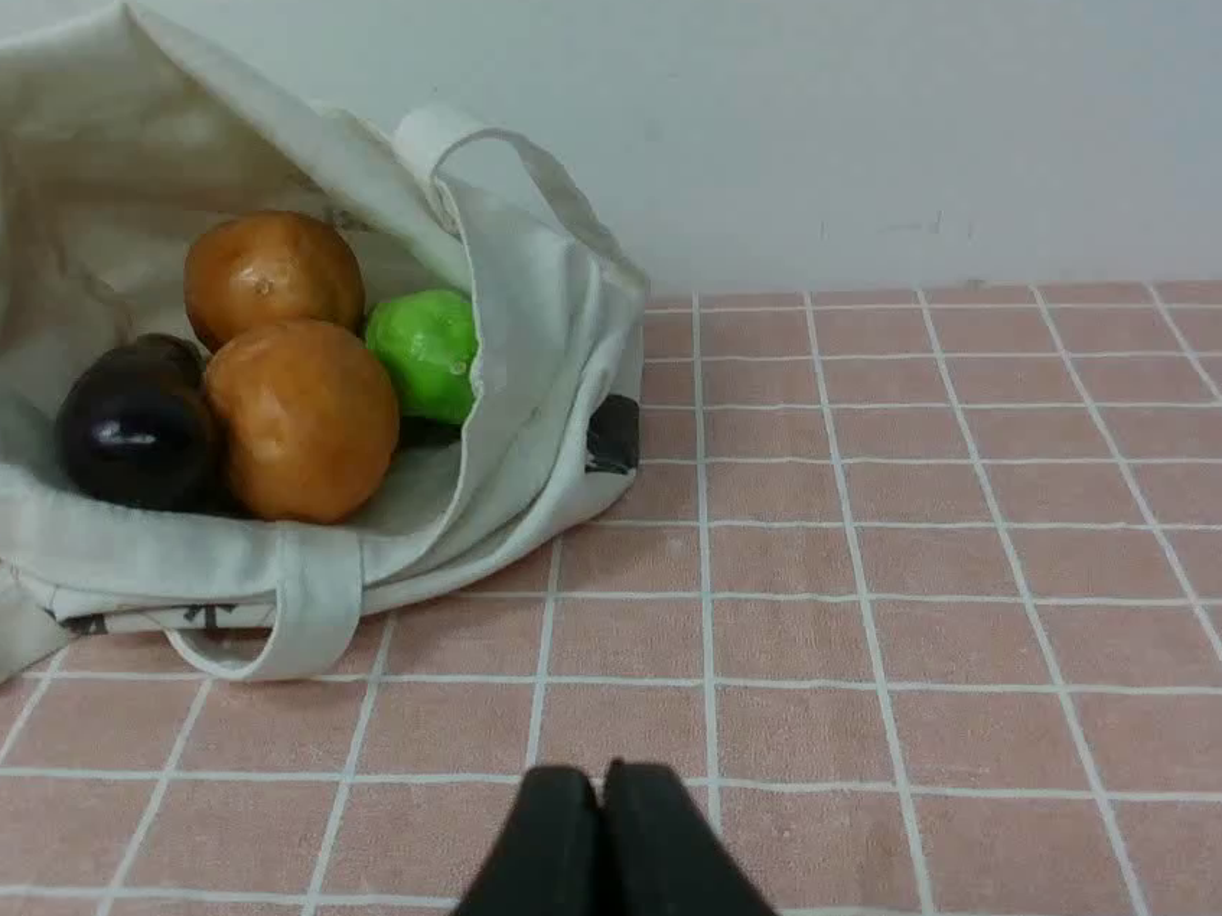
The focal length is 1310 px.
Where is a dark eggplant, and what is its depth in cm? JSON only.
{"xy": [134, 421], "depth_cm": 35.4}
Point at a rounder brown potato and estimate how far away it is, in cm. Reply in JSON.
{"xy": [295, 381], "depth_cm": 37.5}
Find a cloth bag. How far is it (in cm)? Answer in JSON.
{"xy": [97, 136], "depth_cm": 41.3}
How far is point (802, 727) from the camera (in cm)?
33.7
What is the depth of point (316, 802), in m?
0.322
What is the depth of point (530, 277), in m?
0.381
